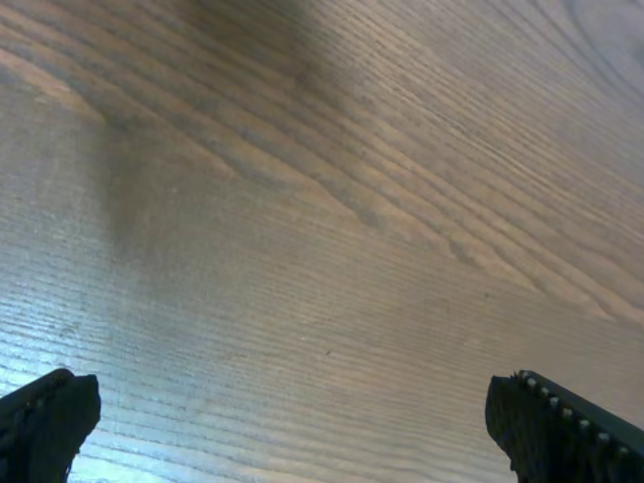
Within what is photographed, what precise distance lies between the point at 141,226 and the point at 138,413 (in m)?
0.104

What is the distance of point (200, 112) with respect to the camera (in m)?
0.245

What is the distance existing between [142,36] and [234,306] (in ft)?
0.520

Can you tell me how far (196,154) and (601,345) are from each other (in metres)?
0.388

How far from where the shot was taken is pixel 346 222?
11.33 inches

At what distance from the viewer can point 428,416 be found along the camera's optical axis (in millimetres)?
322

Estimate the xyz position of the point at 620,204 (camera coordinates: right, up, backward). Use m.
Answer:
(0.273, 0.034, -0.414)

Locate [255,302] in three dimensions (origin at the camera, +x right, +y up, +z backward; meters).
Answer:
(-0.040, -0.037, -0.262)

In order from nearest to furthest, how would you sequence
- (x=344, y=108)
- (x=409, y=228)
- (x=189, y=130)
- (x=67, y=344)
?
(x=67, y=344) → (x=189, y=130) → (x=344, y=108) → (x=409, y=228)

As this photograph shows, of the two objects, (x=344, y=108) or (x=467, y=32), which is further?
(x=467, y=32)

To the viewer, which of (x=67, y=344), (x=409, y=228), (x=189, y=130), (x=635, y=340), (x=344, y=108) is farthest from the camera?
(x=635, y=340)

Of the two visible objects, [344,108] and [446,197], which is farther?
[446,197]

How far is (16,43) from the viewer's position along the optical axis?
204mm

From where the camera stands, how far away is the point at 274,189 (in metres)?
0.265

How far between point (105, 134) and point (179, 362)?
0.431 ft

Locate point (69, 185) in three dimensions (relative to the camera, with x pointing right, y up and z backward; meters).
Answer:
(-0.130, 0.029, -0.216)

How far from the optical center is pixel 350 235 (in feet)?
0.950

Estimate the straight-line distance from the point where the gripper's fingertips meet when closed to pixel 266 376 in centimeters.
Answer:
18.0

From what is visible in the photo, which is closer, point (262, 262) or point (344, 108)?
point (262, 262)

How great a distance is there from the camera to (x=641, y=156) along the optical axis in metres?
0.426

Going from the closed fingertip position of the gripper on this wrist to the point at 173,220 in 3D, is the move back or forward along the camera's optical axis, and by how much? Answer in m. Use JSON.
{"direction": "forward", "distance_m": 0.145}

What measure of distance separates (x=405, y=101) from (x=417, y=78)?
2.0cm

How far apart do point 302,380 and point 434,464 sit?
131 millimetres

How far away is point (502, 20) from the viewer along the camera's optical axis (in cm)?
34.5

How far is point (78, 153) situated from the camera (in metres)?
0.217

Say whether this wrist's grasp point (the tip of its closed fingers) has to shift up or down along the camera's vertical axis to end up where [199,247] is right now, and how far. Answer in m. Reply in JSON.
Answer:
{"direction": "up", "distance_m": 0.030}

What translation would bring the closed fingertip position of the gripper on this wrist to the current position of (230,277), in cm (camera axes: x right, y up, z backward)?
(-4.8, 1.3, -16.0)
